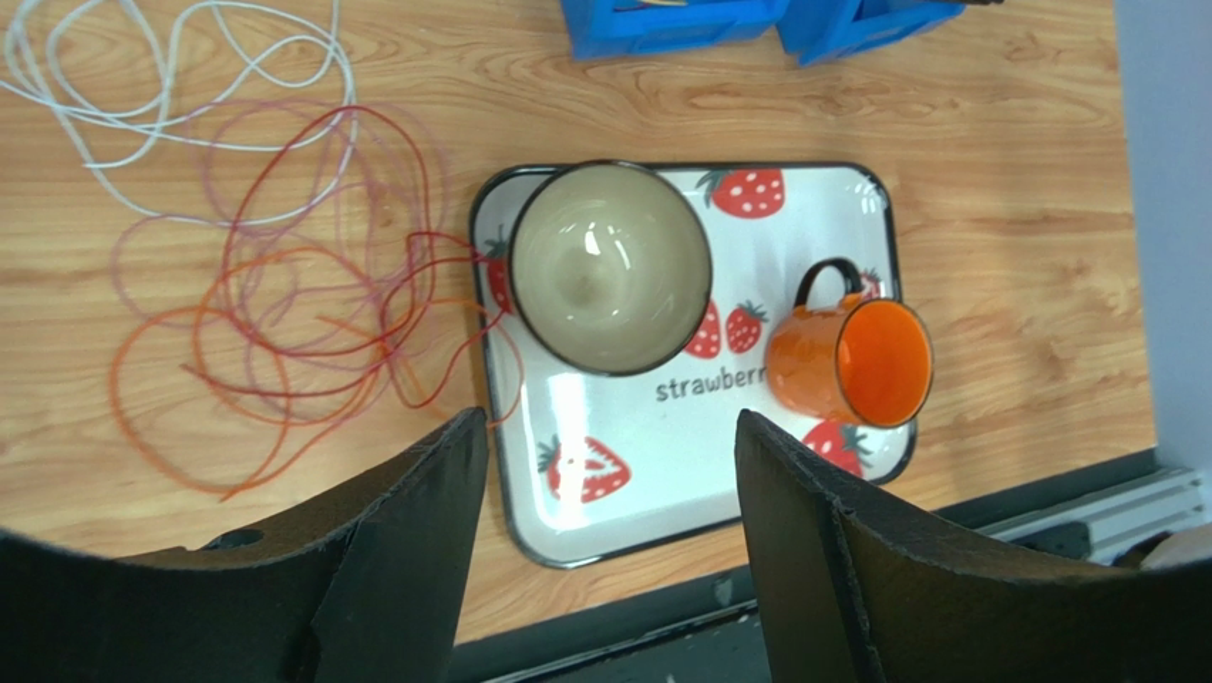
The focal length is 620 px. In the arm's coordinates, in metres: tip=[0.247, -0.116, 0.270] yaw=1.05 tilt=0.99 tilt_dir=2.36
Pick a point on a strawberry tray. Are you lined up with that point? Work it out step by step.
Strawberry tray: pixel (612, 441)
Spot straight below the gripper: (461, 398)
Offset right in the picture ~ 0.104 m
Offset up in the picture ~ -0.029 m
Picture right, in the arm's axes = (cos(yaw), sin(yaw)) = (cos(1.05), sin(1.05)) = (0.498, 0.867)
Picture up, in the arm's axes = (-sin(yaw), cos(yaw)) = (-0.867, 0.498)
Move = offset right * picture right + offset up * picture up = 0.104 * (0.498, 0.867) + (-0.029) * (-0.867, 0.498) = (0.077, 0.076) m
New position = tip + move = (0.247, -0.116) + (0.077, 0.076) = (0.324, -0.040) m
Distance to move = sqrt(0.077**2 + 0.076**2) = 0.108 m
Lined up (within 0.02 m)? 0.108 >= 0.02, so no
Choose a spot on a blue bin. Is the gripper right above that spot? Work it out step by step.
Blue bin: pixel (616, 27)
Spot straight below the gripper: (461, 398)
Offset right in the picture ~ 0.082 m
Offset up in the picture ~ 0.241 m
Picture right, in the arm's axes = (cos(yaw), sin(yaw)) = (cos(1.05), sin(1.05)) = (0.498, 0.867)
Picture up, in the arm's axes = (-sin(yaw), cos(yaw)) = (-0.867, 0.498)
Move = offset right * picture right + offset up * picture up = 0.082 * (0.498, 0.867) + 0.241 * (-0.867, 0.498) = (-0.168, 0.191) m
New position = tip + move = (0.247, -0.116) + (-0.168, 0.191) = (0.079, 0.075) m
Distance to move = sqrt((-0.168)**2 + 0.191**2) = 0.254 m
Lined up (within 0.02 m)? 0.254 >= 0.02, so no
